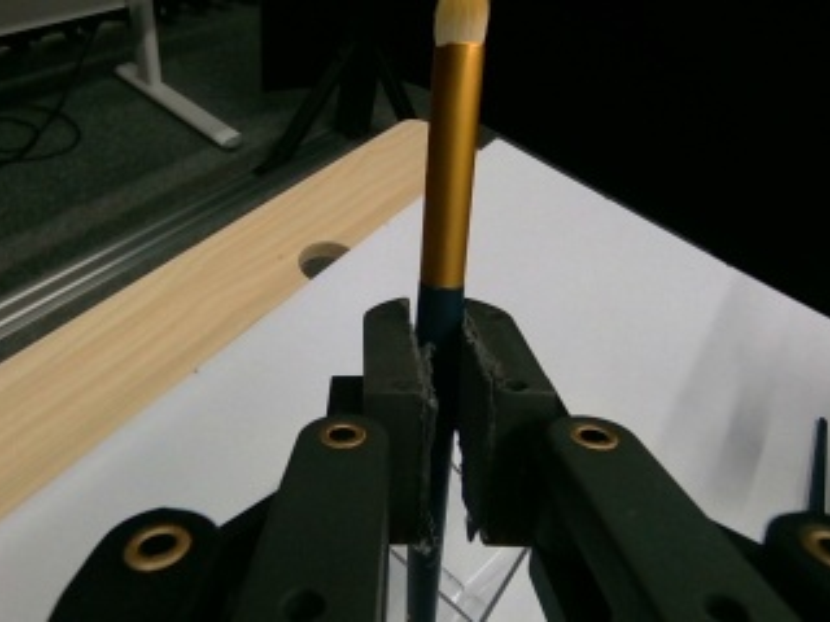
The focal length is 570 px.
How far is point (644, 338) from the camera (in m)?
0.433
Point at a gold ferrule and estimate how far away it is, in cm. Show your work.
Pixel: (457, 58)
Endpoints: (442, 286), (459, 46)
Apparent span = sqrt((459 - 442)^2 + (286 - 46)^2) = 241 px
Actual span ≈ 3.7 cm
Distance from the camera = focal length * actual span / apparent span = 570 * 3.7 / 241 = 8.8 cm
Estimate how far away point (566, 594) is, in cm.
6.6
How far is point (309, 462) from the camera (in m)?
0.066
